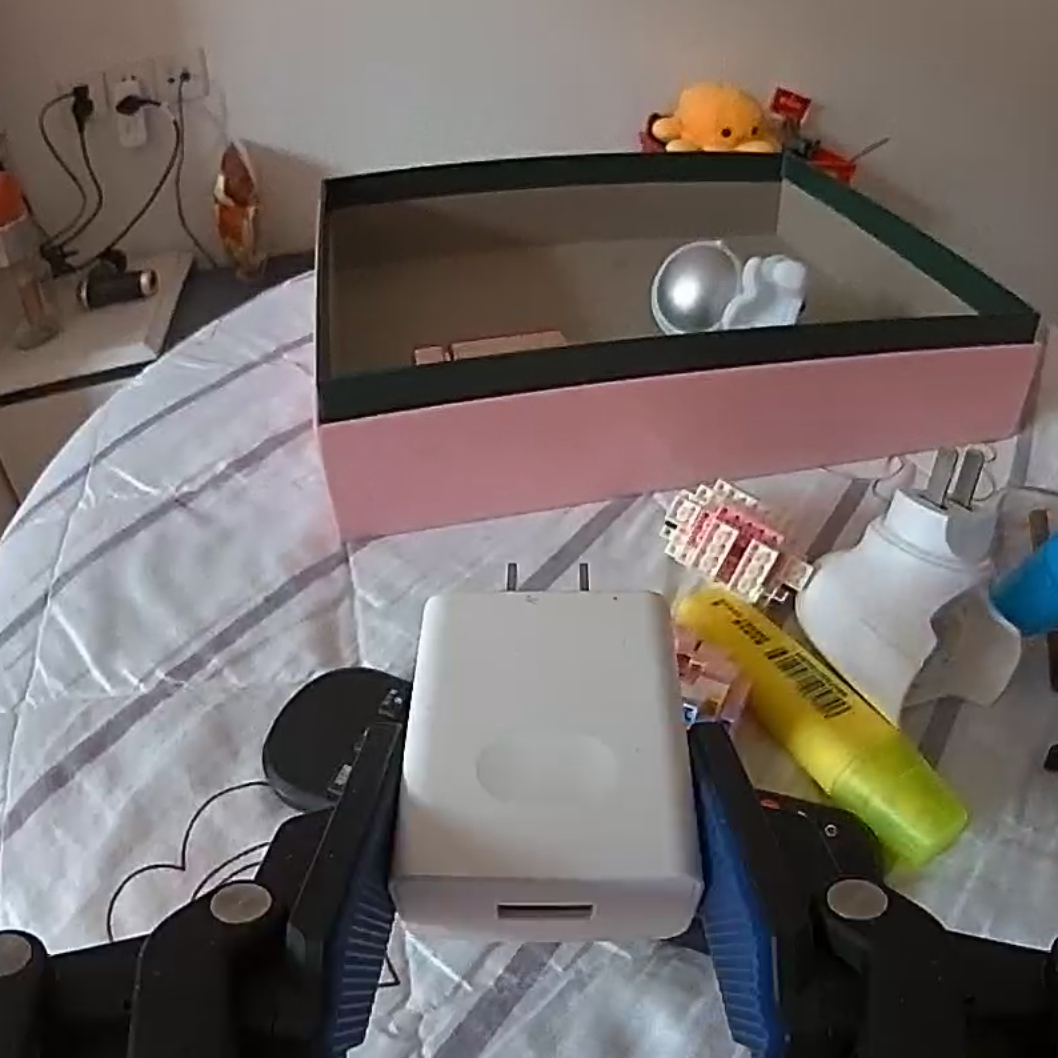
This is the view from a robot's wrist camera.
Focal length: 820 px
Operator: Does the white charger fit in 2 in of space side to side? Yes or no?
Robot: yes
